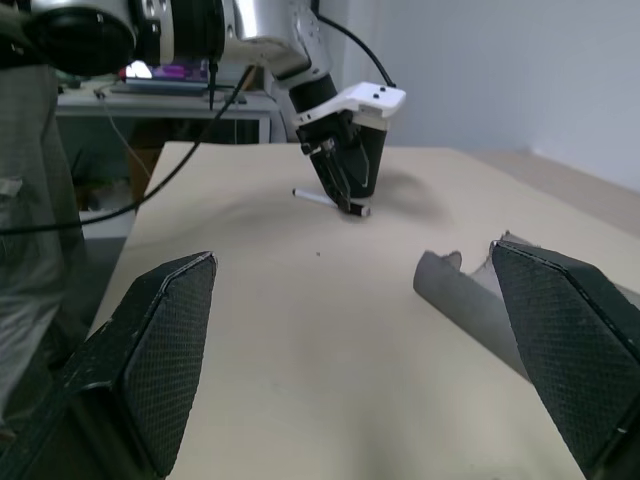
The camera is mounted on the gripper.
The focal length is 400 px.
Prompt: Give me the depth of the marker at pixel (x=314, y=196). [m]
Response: 0.490 meters.

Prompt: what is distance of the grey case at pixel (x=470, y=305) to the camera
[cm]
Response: 28.0 centimeters.

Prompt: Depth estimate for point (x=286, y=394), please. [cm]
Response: 22.6 centimeters.

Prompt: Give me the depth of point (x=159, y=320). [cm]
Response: 6.7 centimeters.

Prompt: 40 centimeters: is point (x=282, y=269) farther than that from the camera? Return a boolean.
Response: False

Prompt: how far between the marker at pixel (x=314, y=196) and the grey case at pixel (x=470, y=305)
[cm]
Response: 25.8 centimeters.

